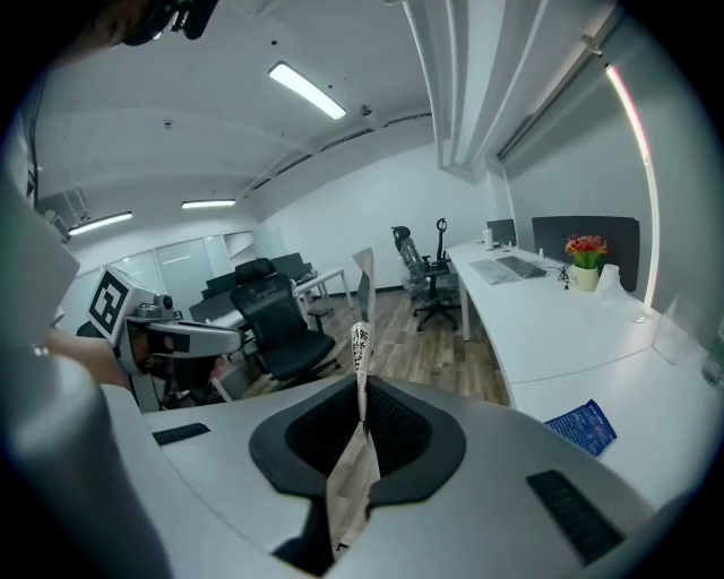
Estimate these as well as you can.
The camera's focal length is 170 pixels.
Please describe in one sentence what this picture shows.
The picture shows a wide-angle view from a gripper in an office with white desks, black office chairs and a wooden floor.
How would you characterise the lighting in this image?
The room is brightly lit by ceiling lights, while the corners of the image are dark.
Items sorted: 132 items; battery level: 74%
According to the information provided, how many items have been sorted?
132 items
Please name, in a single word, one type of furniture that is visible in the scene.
Chair
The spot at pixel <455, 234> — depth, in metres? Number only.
2.60
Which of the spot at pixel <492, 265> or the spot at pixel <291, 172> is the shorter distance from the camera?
spot at pixel <492, 265>
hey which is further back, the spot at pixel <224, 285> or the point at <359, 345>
spot at pixel <224, 285>
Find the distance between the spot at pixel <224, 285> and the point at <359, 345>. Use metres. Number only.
2.30
